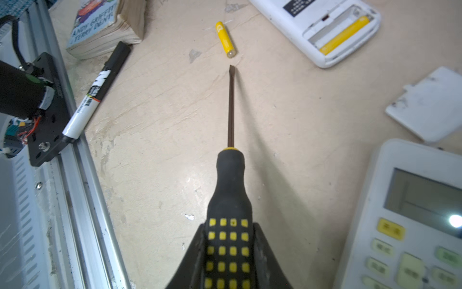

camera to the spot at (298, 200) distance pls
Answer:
In camera coordinates, the spot at (298, 200) has a depth of 12.8 centimeters.
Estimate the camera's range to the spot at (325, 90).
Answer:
Measured from the camera, the spot at (325, 90) is 14.0 centimeters away.
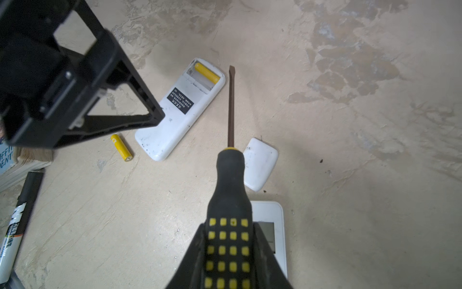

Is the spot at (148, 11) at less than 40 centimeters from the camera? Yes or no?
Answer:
Yes.
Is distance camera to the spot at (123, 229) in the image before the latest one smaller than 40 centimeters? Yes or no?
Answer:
Yes.
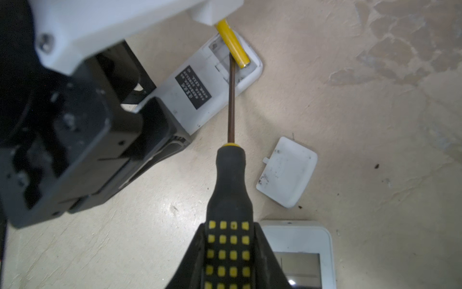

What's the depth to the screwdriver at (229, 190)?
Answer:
Relative to the camera, the screwdriver at (229, 190) sits at a depth of 8.5 centimeters.
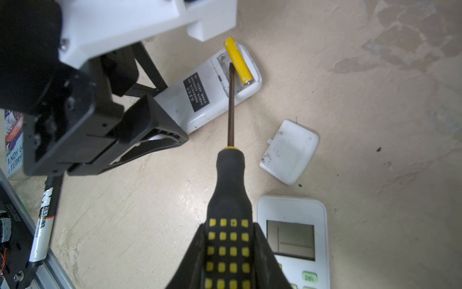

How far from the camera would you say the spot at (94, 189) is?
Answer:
The camera is separated from the spot at (94, 189) by 22.5 centimeters.
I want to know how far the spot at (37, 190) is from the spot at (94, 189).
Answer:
Going straight from the spot at (37, 190) to the spot at (94, 189) covers 13.3 centimeters.
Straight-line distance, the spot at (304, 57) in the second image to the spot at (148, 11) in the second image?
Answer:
A straight line from the spot at (304, 57) in the second image to the spot at (148, 11) in the second image would be 27.1 centimeters long.
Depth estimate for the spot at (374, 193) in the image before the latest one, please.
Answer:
Measured from the camera, the spot at (374, 193) in the image before the latest one is 12.8 centimeters away.
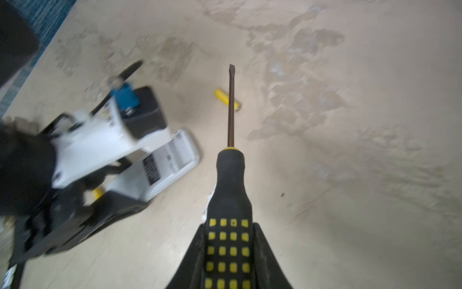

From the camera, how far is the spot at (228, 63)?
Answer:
Along the camera's viewing axis, the spot at (228, 63) is 24.3 centimeters out.
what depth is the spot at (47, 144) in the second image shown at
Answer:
The depth of the spot at (47, 144) in the second image shown is 8.3 centimeters.
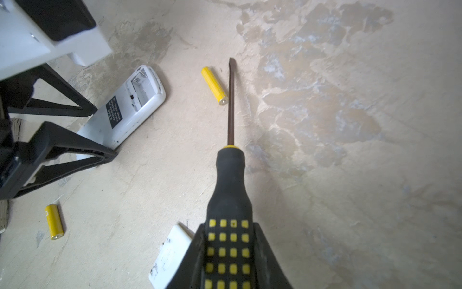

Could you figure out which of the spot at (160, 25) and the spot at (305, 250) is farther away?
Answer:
For the spot at (160, 25) versus the spot at (305, 250), the deeper object is the spot at (160, 25).
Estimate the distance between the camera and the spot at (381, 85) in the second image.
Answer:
Along the camera's viewing axis, the spot at (381, 85) in the second image is 17.5 centimeters out.
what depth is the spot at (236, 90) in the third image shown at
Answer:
The depth of the spot at (236, 90) in the third image shown is 14.5 centimeters.
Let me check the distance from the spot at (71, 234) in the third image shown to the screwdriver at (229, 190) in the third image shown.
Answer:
The real-world distance between the spot at (71, 234) in the third image shown and the screwdriver at (229, 190) in the third image shown is approximately 20.9 centimeters.
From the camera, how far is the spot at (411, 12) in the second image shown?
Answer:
Along the camera's viewing axis, the spot at (411, 12) in the second image shown is 18.5 centimeters out.
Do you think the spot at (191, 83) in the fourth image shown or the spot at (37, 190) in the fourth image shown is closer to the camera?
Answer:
Comparing the spot at (191, 83) in the fourth image shown and the spot at (37, 190) in the fourth image shown, the smaller distance from the camera belongs to the spot at (191, 83) in the fourth image shown.
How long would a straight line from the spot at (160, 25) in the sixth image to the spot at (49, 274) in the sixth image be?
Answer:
A straight line from the spot at (160, 25) in the sixth image to the spot at (49, 274) in the sixth image would be 31.6 centimeters long.
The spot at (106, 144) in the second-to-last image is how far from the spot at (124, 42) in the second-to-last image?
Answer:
From the spot at (124, 42) in the second-to-last image to the spot at (106, 144) in the second-to-last image it is 29.3 centimeters.
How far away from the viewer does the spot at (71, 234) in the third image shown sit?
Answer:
The spot at (71, 234) in the third image shown appears at a camera distance of 17.8 centimeters.
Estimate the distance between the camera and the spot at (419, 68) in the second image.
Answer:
The z-distance from the camera to the spot at (419, 68) in the second image is 17.1 centimeters.
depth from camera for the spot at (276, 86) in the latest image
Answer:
The spot at (276, 86) in the latest image lies at roughly 14.1 centimeters from the camera.
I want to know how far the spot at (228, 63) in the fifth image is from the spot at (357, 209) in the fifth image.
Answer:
Straight-line distance, the spot at (228, 63) in the fifth image to the spot at (357, 209) in the fifth image: 22.8 centimeters.
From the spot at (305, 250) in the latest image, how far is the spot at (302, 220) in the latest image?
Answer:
In the real scene, the spot at (305, 250) in the latest image and the spot at (302, 220) in the latest image are separated by 1.8 centimeters, point to point.
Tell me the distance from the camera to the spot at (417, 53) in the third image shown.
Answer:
Measured from the camera, the spot at (417, 53) in the third image shown is 12.9 centimeters away.
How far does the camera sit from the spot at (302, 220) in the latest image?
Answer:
The estimated depth of the spot at (302, 220) in the latest image from the camera is 11.2 centimeters.
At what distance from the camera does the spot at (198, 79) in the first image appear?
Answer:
Measured from the camera, the spot at (198, 79) in the first image is 18.4 centimeters away.
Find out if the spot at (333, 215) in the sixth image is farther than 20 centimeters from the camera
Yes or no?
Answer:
No.
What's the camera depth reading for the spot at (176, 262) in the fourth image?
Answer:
Looking through the camera, the spot at (176, 262) in the fourth image is about 17.5 centimeters away.
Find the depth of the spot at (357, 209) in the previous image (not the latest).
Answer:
The spot at (357, 209) in the previous image (not the latest) lies at roughly 15.9 centimeters from the camera.
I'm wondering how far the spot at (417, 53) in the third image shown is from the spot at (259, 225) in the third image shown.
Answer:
The distance from the spot at (259, 225) in the third image shown to the spot at (417, 53) in the third image shown is 17.7 centimeters.
